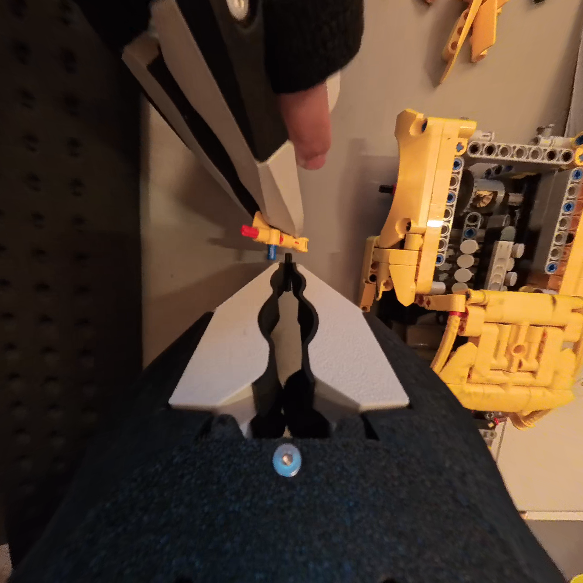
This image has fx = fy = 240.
Prompt: How far does point [263, 141] lie from the point of view of this shot?
[a] 8 cm
[b] 15 cm
[c] 21 cm
[d] 11 cm
Response: [a] 8 cm

Prompt: dist point [46, 470] to point [8, 465], in centimeters? A rough figure will do.
Response: 3 cm.

Prompt: Point [368, 229] vs point [342, 301]: is the first one nearer the camera?
[a] Yes
[b] No
Response: [b] No

Prompt: How far away from the viewer does point [46, 470] sit?
[a] 37 cm
[b] 9 cm
[c] 76 cm
[d] 18 cm
Response: [d] 18 cm

Prompt: Where along the depth axis is point [352, 321], counting from the camera?
[a] 16 cm
[b] 5 cm
[c] 9 cm
Response: [c] 9 cm

Prompt: Which of these is closer to the viewer: point [8, 465] or point [321, 327]?
[a] point [321, 327]
[b] point [8, 465]
Response: [a] point [321, 327]

Prompt: What is the direct line distance between point [263, 141] and point [352, 321]?
[a] 18 cm
[b] 11 cm
[c] 4 cm
[d] 7 cm
Response: [d] 7 cm

